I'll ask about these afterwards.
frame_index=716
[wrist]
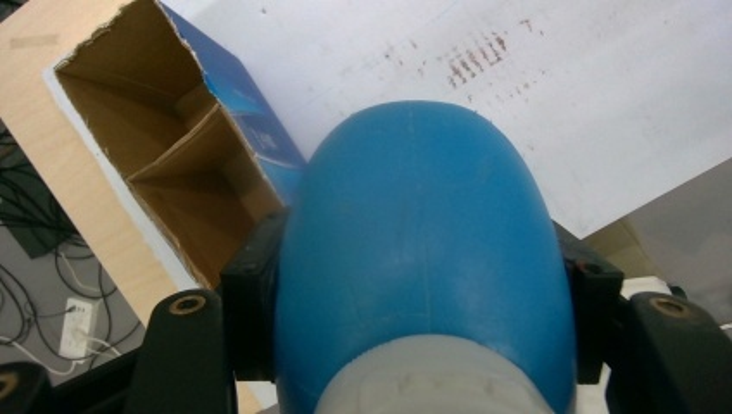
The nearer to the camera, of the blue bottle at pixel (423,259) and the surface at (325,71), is the blue bottle at pixel (423,259).
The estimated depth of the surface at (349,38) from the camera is 43.1 centimetres.
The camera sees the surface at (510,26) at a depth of 41.8 centimetres.
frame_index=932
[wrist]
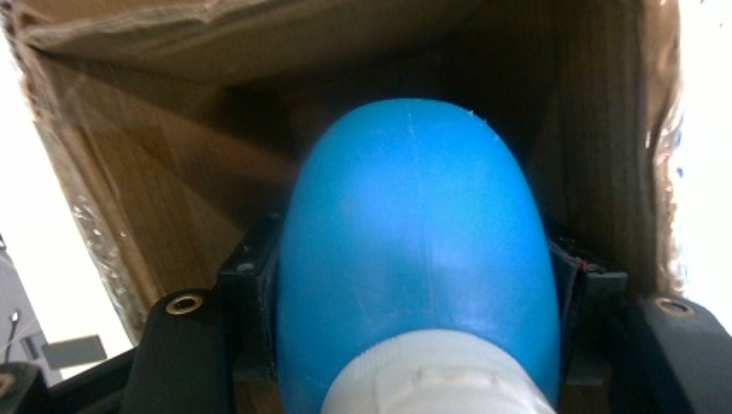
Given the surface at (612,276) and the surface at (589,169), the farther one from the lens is the surface at (589,169).
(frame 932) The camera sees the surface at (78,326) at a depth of 28.4 centimetres.
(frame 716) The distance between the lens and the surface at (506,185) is 8.1 centimetres.
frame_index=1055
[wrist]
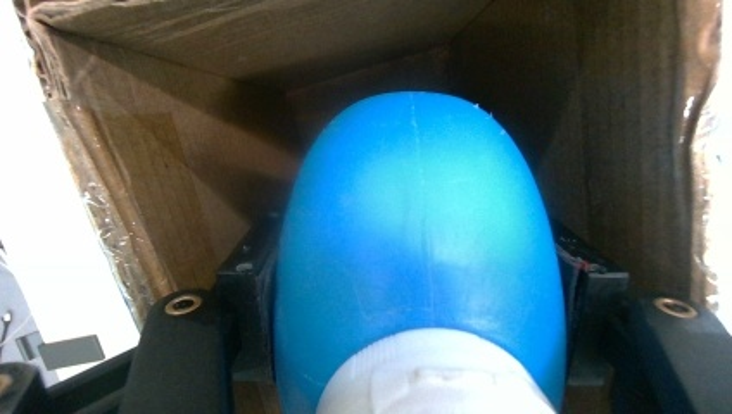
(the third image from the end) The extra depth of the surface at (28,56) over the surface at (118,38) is 16.2 centimetres.
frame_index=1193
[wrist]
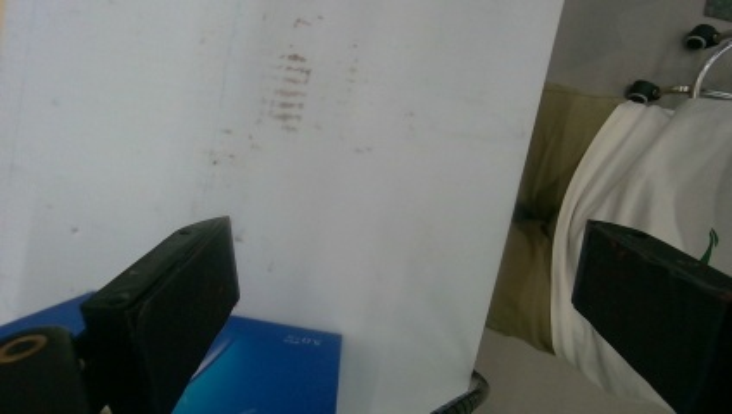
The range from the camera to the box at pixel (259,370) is 29.7 centimetres.
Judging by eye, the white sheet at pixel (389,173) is 37.3 centimetres from the camera.
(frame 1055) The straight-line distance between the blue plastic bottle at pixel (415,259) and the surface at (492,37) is 12.3 centimetres.
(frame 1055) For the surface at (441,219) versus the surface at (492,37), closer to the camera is the surface at (441,219).
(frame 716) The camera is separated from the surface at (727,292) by 109.0 centimetres.
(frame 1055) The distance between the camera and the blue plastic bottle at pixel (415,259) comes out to 6.6 centimetres.
